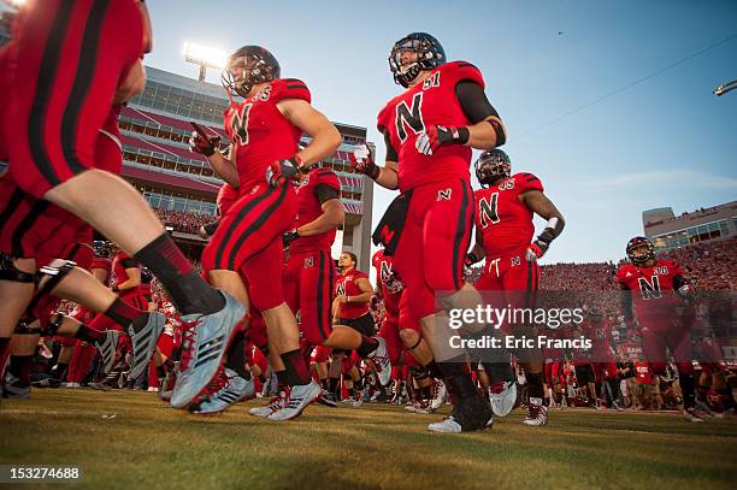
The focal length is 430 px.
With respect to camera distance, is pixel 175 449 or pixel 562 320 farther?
pixel 562 320

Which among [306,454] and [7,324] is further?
[7,324]

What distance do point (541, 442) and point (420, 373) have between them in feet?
12.5

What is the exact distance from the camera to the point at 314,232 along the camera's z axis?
4020 mm

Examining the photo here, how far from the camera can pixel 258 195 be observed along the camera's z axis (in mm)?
2707

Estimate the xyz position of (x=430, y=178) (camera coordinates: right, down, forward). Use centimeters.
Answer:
(43, -46, 295)

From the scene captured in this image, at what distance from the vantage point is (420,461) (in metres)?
1.41

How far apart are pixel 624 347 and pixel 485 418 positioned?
40.7ft

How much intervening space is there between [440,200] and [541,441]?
4.93 feet

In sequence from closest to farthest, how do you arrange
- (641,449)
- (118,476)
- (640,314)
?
(118,476)
(641,449)
(640,314)

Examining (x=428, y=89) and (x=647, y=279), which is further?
(x=647, y=279)

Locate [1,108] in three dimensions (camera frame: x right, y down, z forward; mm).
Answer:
(-1415, -525, 1650)

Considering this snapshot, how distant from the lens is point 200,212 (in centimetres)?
4209

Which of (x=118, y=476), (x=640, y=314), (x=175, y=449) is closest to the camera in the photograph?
(x=118, y=476)

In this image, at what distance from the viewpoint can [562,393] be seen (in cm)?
1177

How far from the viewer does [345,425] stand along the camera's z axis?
252 cm

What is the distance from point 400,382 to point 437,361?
25.5 feet

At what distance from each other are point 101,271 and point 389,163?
454 centimetres

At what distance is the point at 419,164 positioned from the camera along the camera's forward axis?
10.0 ft

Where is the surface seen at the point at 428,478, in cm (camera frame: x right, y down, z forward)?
(16, 64, 117)

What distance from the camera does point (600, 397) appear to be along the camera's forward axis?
1175 cm

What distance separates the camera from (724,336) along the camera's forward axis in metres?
11.6

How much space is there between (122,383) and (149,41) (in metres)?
10.2
